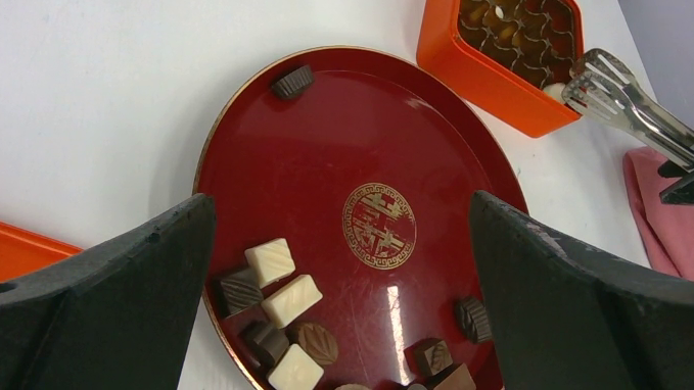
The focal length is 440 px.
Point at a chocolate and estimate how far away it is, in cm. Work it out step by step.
Pixel: (308, 333)
Endpoints: (298, 324), (336, 360)
Apparent span = √((336 − 298)² + (360 − 324)²) = 52 px
Real span ≈ 3.4 cm
Depth = focal length × real span ÷ apparent span = 440 × 3.4 ÷ 52 = 28.8 cm
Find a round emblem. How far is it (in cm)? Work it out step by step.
Pixel: (379, 229)
Endpoints: (379, 183), (379, 269)
Apparent span = 269 − 183 = 86 px
Real span ≈ 6.9 cm
Depth = focal length × real span ÷ apparent span = 440 × 6.9 ÷ 86 = 35.3 cm
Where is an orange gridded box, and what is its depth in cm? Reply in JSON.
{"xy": [500, 43], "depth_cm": 47.3}
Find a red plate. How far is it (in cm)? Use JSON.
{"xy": [373, 154], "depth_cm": 37.7}
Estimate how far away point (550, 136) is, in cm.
51.5
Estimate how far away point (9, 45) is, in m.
0.274
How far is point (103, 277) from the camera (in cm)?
8.1
